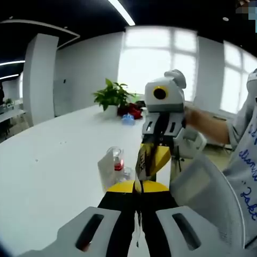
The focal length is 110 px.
> Depth to the spot at pixel (x=134, y=139), please.
approx. 70.2 centimetres
> Can you tell if the spot at pixel (x=80, y=73) is more than 200 centimetres away from the camera?
yes
> which is nearer, the spot at pixel (x=206, y=159) or the white table located at (x=48, y=177)
the spot at pixel (x=206, y=159)
> Camera distance of the potted plant located at (x=112, y=94)?
approx. 104.4 centimetres
> the depth at the spot at pixel (x=81, y=169)?
approx. 41.2 centimetres
> how far away is the spot at pixel (x=87, y=168) from the camera in this shot
approx. 42.6 centimetres
> Find the depth of the spot at pixel (x=85, y=150).
approx. 55.0 centimetres
> So how far away from us is the spot at pixel (x=77, y=79) in this picture?
approx. 248.9 centimetres
